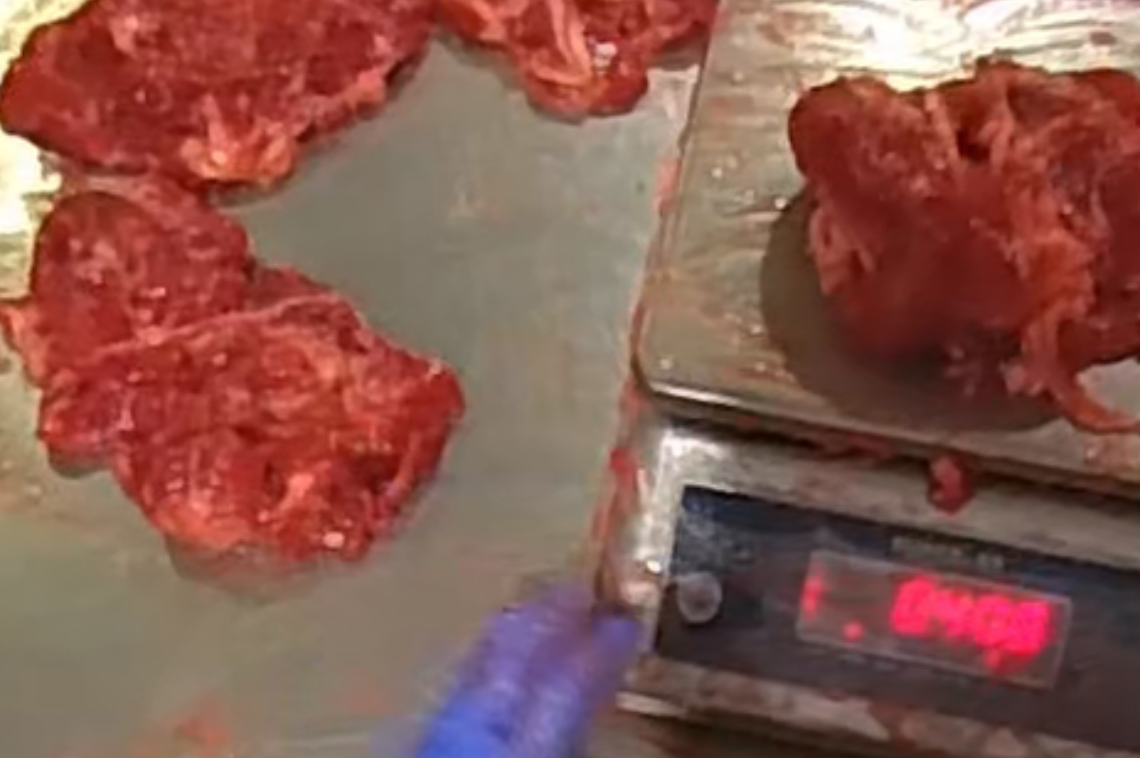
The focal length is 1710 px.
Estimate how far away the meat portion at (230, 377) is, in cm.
64.3
